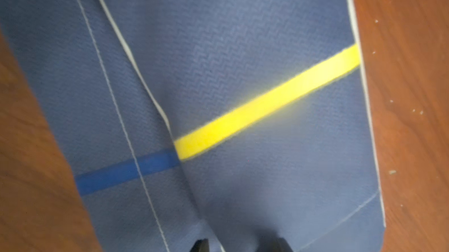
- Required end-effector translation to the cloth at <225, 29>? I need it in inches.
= left: 0.2, up: 3.5, forward: 0.5
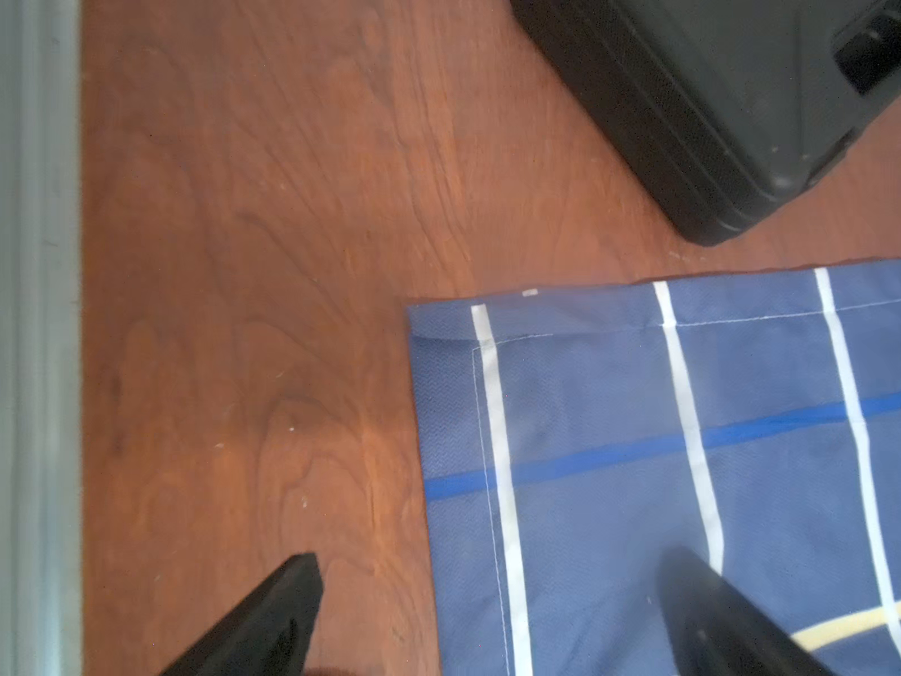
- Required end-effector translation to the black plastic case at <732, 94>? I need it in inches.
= right: 4.1, up: 4.1, forward: 5.2
